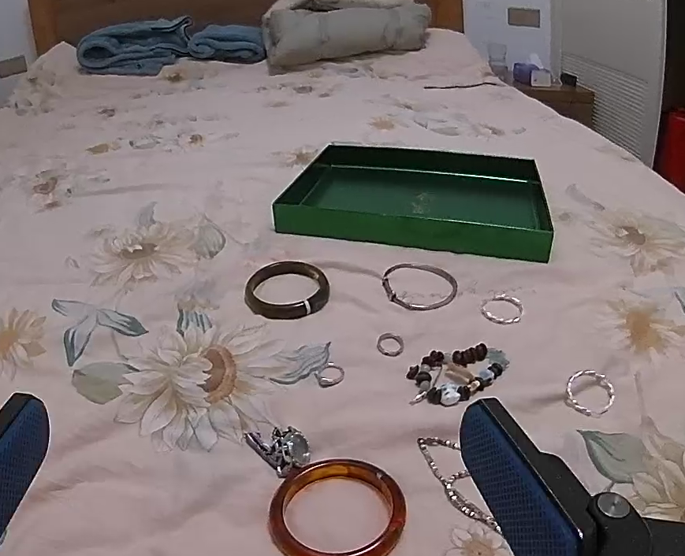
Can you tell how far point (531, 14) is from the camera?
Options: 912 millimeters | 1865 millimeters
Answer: 1865 millimeters
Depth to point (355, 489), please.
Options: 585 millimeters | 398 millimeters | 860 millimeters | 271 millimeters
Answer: 271 millimeters
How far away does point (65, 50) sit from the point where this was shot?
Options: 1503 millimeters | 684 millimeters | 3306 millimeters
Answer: 1503 millimeters
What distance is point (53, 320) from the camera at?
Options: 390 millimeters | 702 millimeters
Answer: 390 millimeters
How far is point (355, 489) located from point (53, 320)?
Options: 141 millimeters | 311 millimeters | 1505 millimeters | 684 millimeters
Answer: 311 millimeters
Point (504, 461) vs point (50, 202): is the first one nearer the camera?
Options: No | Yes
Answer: Yes
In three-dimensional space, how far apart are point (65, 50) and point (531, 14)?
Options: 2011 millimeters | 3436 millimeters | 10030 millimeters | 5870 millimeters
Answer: 2011 millimeters
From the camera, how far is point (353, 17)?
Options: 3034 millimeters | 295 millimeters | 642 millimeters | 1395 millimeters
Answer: 1395 millimeters
